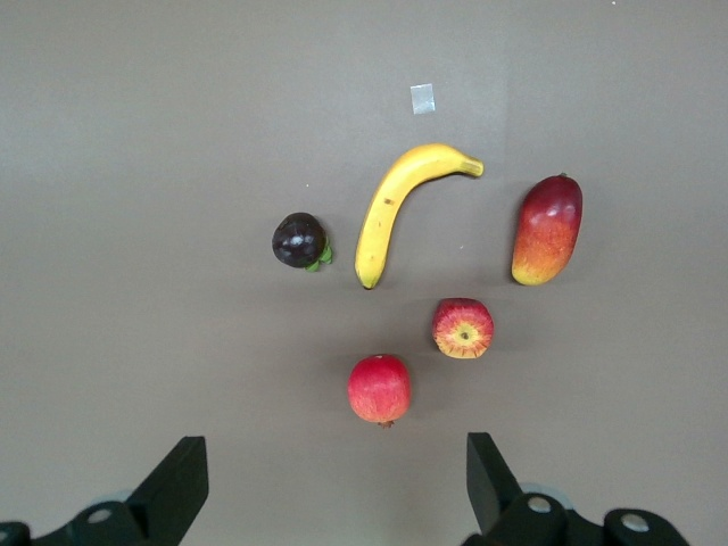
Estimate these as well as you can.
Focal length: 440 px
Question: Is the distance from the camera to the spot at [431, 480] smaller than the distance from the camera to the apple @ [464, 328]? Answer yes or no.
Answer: No.

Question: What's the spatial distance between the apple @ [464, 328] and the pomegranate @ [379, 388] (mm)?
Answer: The distance is about 117 mm.

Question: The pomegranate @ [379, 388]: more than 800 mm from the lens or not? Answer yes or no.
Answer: No.

